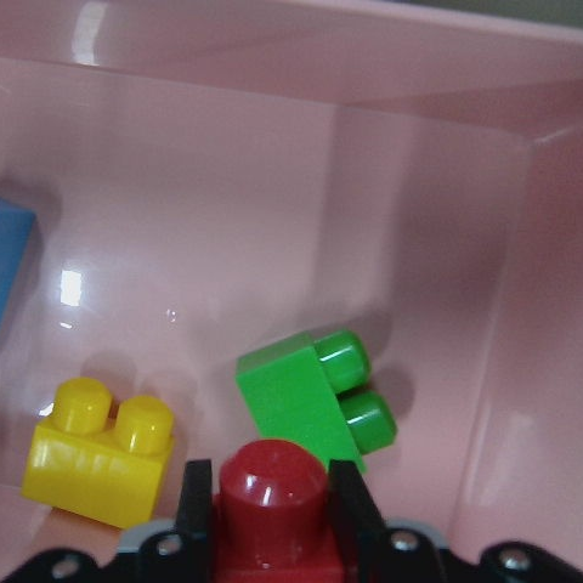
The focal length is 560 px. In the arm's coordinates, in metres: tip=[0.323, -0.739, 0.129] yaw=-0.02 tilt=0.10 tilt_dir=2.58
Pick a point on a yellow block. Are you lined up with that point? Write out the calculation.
Yellow block: at (95, 467)
Where the gripper would land: (269, 494)
Offset right in the image ≈ -0.083 m
Offset up in the image ≈ -0.029 m, after correcting for the viewing angle (in raw pixels, the point is above the landing spot)
Image right, in the arm's axes = (cos(yaw), sin(yaw)) = (cos(-0.02), sin(-0.02)) = (1.000, -0.020)
Image up, in the arm's axes = (-sin(yaw), cos(yaw)) = (0.020, 1.000)
Move = offset right × image right + offset up × image up = -0.083 × (1.000, -0.020) + (-0.029) × (0.020, 1.000) = (-0.084, -0.027) m
Goal = tip + move = (0.323, -0.739) + (-0.084, -0.027) = (0.239, -0.766) m
Length of the move = √((-0.084)² + (-0.027)²) = 0.088 m
Lined up (within 0.02 m)? 0.088 ≥ 0.02, so no
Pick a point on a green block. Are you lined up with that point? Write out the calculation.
Green block: at (292, 381)
Where the gripper would land: (269, 494)
Offset right in the image ≈ 0.008 m
Offset up in the image ≈ 0.012 m
Image right, in the arm's axes = (cos(yaw), sin(yaw)) = (cos(-0.02), sin(-0.02)) = (1.000, -0.020)
Image up, in the arm's axes = (-sin(yaw), cos(yaw)) = (0.020, 1.000)
Move = offset right × image right + offset up × image up = 0.008 × (1.000, -0.020) + 0.012 × (0.020, 1.000) = (0.008, 0.012) m
Goal = tip + move = (0.323, -0.739) + (0.008, 0.012) = (0.331, -0.727) m
Length of the move = √(0.008² + 0.012²) = 0.014 m
Lined up (within 0.02 m)? 0.014 < 0.02, so yes
